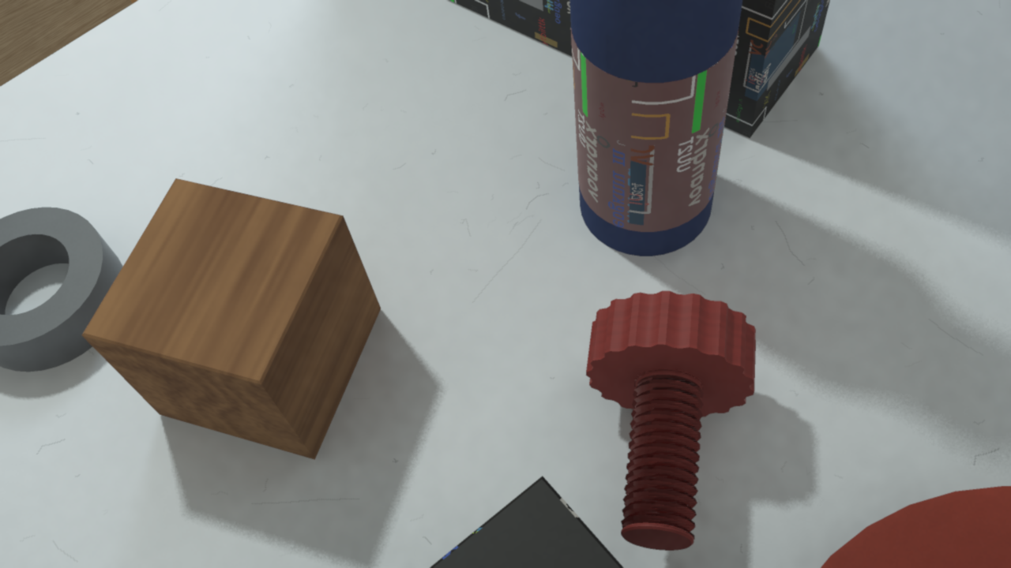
**Question:** In this image, is the block at [239, 315] narrower than 30 millimeters? Return a boolean.
**Answer:** False

**Question:** Which one's nearer, the block at [239, 315] or the roll of tape at [72, 304]?
**Answer:** The block

**Question:** What's the range from the camera to the bolt at [668, 388] in millimeters?
**Answer:** 272 millimeters

